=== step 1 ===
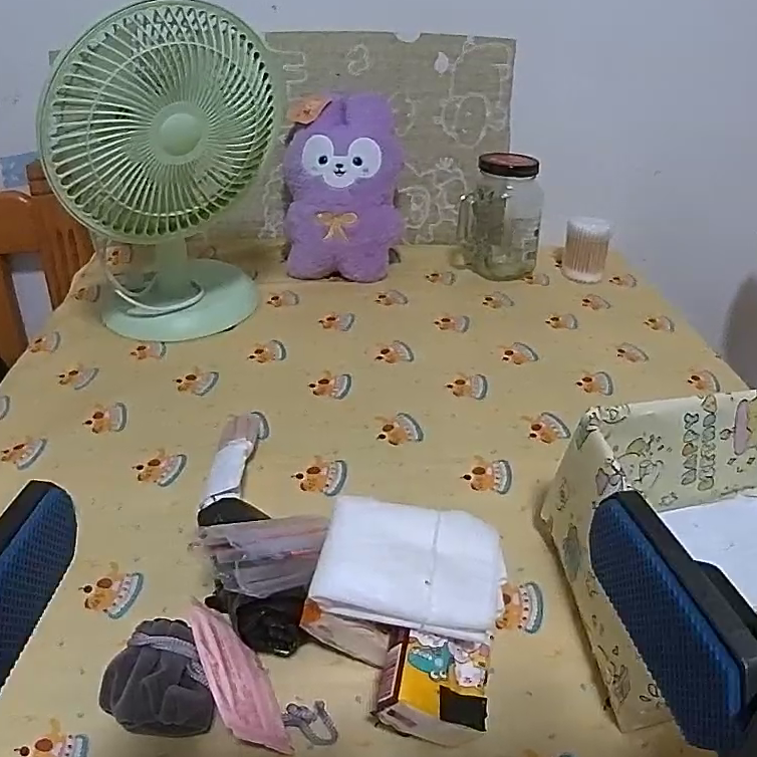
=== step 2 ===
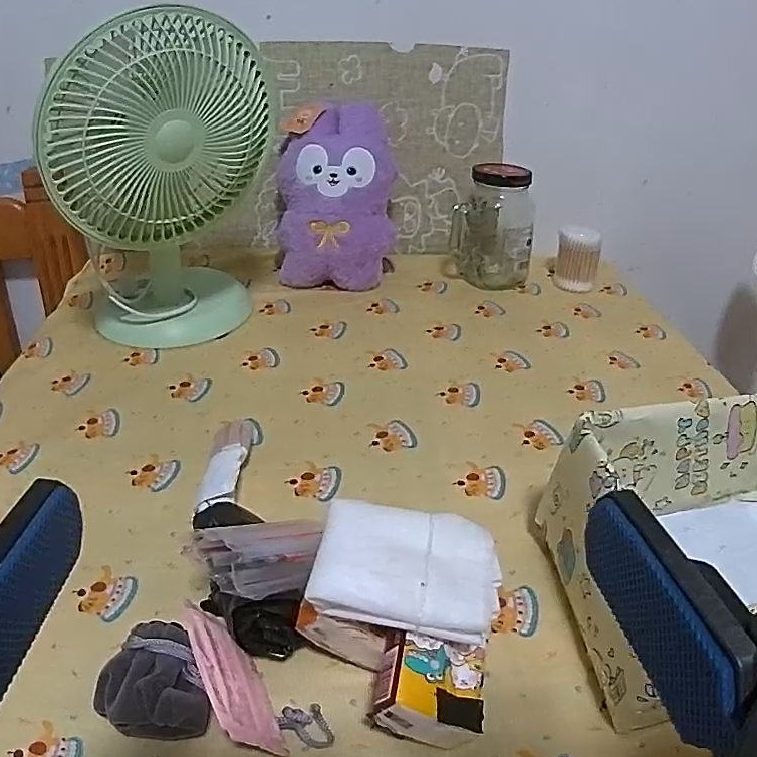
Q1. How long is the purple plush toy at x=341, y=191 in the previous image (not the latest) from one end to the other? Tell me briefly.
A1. Maybe 22.2 centimetres.

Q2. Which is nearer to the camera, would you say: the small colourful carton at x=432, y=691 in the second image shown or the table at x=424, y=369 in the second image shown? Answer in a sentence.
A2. The small colourful carton is closer to the camera.

